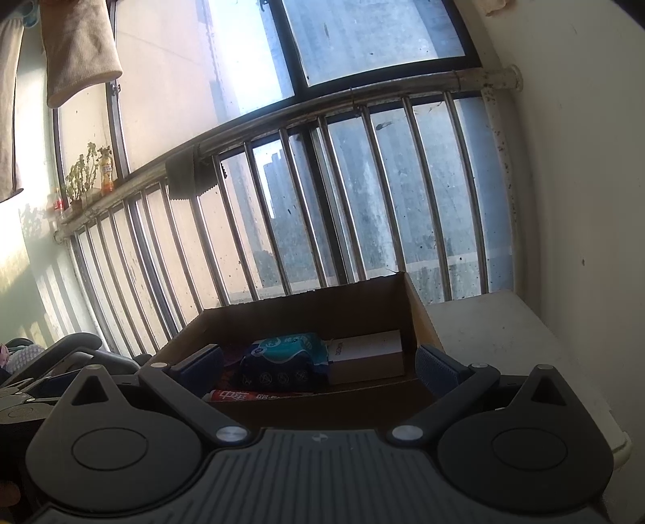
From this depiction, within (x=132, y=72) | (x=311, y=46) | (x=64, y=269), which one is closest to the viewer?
(x=311, y=46)

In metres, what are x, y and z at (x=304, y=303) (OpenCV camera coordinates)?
(-0.021, 0.041, 0.376)

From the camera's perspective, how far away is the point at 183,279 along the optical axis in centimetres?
100.8

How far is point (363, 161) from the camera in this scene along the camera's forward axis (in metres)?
0.765

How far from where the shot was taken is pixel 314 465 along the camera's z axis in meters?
0.047

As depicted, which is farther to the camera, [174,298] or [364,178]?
[174,298]

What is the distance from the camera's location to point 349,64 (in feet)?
2.382

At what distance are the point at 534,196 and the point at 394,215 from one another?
41.7cm

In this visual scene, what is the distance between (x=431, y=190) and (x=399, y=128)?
0.614 ft

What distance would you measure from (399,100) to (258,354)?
689 mm

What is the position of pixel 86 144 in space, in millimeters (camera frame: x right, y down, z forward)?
(-1120, -605, 1011)

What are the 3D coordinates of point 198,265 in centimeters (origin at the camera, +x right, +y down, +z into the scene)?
(-42.3, -2.0, 97.0)

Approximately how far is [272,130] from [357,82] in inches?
10.99

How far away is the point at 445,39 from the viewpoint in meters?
0.627

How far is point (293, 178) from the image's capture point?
2.561 ft

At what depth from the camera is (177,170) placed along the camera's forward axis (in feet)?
2.690

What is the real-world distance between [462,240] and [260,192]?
1.903 ft

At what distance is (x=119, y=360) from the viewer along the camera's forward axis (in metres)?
0.486

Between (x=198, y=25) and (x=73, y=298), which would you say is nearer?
(x=198, y=25)

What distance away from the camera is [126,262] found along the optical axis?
1.063 meters

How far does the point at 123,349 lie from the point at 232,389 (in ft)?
4.180

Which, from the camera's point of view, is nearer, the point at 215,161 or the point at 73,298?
the point at 215,161

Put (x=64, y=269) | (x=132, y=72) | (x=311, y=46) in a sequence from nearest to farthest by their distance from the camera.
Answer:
(x=311, y=46)
(x=132, y=72)
(x=64, y=269)
